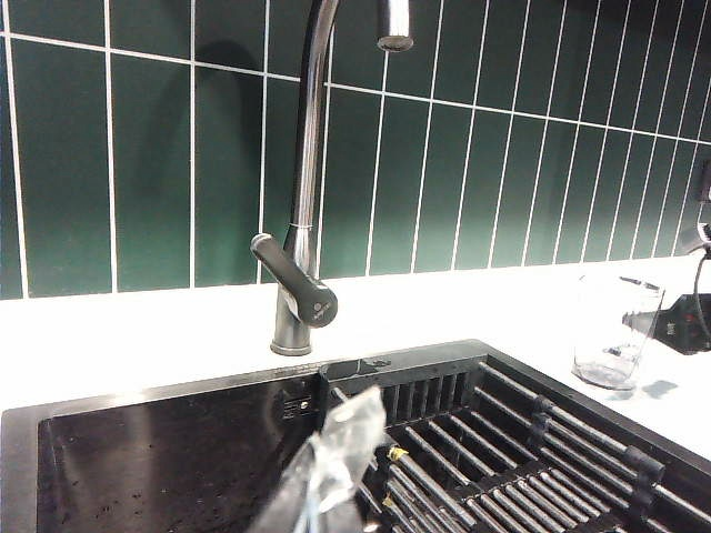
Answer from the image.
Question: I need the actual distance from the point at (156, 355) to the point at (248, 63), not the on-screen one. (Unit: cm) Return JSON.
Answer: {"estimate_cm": 32.1}

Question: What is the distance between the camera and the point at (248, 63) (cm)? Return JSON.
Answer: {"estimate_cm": 53.8}

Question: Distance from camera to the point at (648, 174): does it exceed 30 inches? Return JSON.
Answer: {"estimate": true}

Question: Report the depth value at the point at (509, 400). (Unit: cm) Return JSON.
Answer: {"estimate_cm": 55.5}

